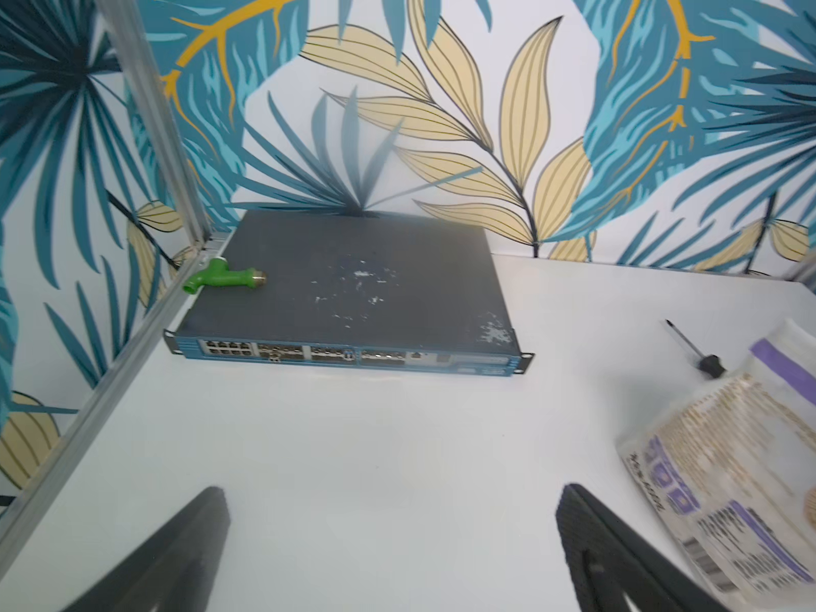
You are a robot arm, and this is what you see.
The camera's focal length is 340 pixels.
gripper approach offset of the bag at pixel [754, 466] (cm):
12.3
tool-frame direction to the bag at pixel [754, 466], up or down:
down
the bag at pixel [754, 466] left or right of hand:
right
